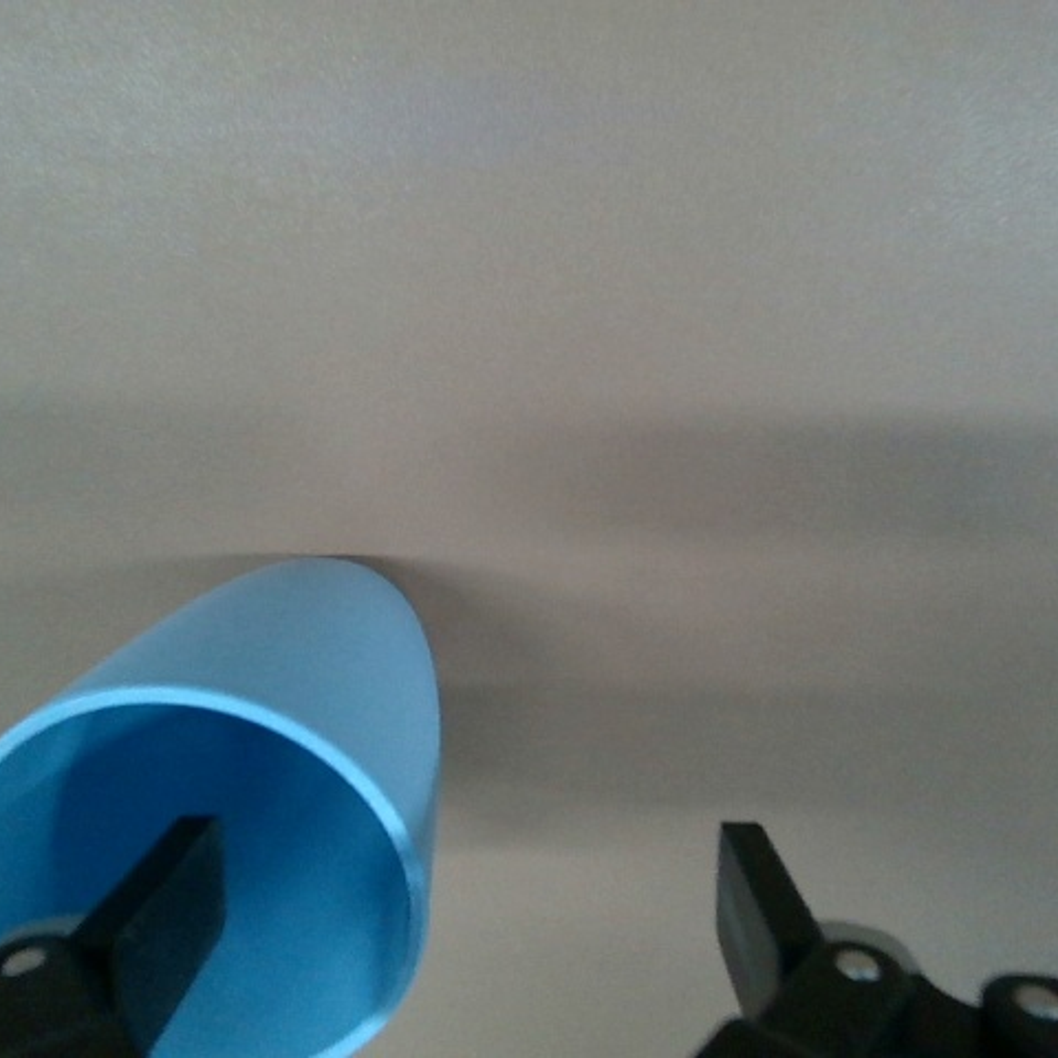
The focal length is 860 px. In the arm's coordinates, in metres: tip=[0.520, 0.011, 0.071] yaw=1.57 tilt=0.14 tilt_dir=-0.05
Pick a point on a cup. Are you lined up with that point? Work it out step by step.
Cup: at (300, 682)
Spot straight below the gripper: (494, 676)
Offset right in the picture ~ -0.029 m
Offset up in the picture ~ 0.038 m
Picture right, in the arm's axes = (cos(yaw), sin(yaw)) = (cos(1.57), sin(1.57)) = (0.001, 1.000)
Picture up, in the arm's axes = (-sin(yaw), cos(yaw)) = (-1.000, 0.001)
Move = offset right * picture right + offset up * picture up = -0.029 * (0.001, 1.000) + 0.038 * (-1.000, 0.001) = (-0.038, -0.029) m
New position = tip + move = (0.520, 0.011) + (-0.038, -0.029) = (0.482, -0.018) m
Distance to move = sqrt((-0.038)**2 + (-0.029)**2) = 0.048 m
Lined up (within 0.02 m)? 0.048 >= 0.02, so no
